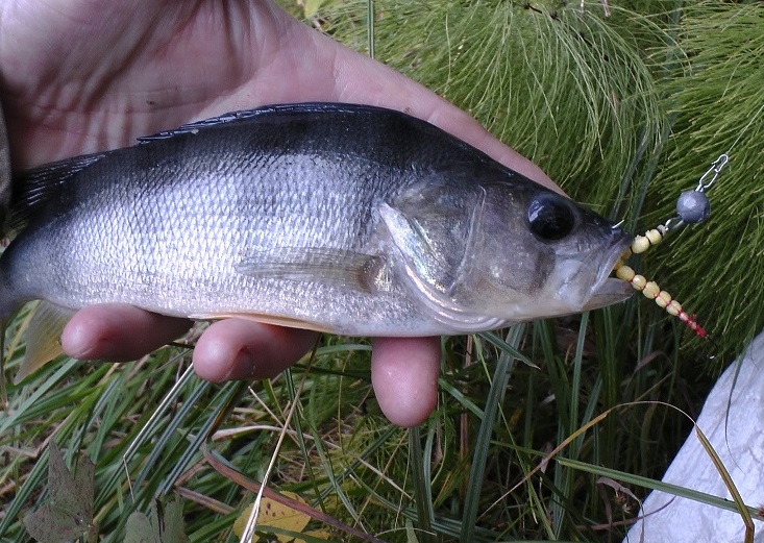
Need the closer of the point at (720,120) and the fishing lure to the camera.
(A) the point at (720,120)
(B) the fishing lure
B
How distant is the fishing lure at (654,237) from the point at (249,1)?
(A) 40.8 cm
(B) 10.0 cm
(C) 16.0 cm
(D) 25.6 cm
C
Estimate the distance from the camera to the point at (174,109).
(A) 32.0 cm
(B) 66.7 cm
A
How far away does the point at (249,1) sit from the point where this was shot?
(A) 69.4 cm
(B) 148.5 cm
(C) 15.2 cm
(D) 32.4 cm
D
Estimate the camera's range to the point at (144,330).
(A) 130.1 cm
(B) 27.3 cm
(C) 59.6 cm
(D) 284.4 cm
B
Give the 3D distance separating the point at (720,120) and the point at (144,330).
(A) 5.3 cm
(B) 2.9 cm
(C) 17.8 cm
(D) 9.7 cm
C
